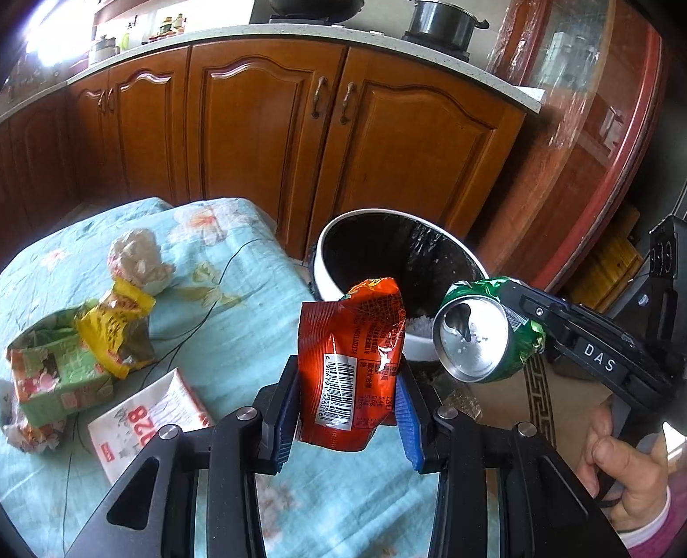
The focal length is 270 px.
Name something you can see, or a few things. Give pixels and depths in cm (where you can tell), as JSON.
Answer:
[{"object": "white carton", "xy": [145, 426], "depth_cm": 11.2}, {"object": "yellow wrapper", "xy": [113, 330]}, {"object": "green box", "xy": [60, 374]}, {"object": "crushed green can", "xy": [482, 330], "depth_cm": 13.3}, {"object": "crumpled paper ball", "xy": [139, 259], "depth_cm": 18.1}, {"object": "red snack packet", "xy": [349, 369], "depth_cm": 9.6}]

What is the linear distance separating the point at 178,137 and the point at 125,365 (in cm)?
83.6

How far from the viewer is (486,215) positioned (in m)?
0.766

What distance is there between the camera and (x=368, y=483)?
5.47 inches

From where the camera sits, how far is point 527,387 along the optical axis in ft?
2.679

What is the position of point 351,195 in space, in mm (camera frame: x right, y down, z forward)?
(21, -231, 733)

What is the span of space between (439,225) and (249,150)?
0.584 m

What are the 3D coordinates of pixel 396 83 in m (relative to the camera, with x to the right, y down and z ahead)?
(0.119, -0.453, 0.503)

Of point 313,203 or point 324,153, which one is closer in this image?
point 324,153

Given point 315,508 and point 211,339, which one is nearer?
point 315,508

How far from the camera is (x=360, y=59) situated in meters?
0.474

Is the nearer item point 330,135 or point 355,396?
point 355,396

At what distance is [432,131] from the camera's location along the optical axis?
0.566 m

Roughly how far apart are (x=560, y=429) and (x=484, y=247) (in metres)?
0.807

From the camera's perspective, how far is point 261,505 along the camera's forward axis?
4.61 inches

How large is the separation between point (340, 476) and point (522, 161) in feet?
2.661

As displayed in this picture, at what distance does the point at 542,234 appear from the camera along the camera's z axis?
20.47 inches

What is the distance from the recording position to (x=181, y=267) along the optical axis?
0.239 metres
